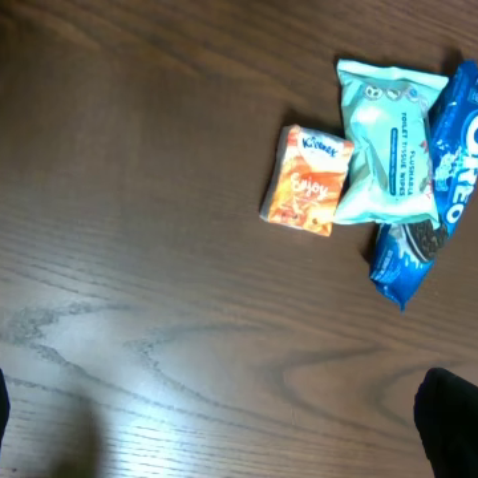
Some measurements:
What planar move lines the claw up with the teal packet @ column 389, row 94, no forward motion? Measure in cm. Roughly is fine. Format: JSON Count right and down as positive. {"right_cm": 13, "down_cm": -3}
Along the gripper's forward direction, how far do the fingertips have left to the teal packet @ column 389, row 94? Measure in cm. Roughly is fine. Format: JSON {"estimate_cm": 25}
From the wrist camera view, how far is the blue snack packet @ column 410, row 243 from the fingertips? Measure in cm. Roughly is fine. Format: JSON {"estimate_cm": 29}
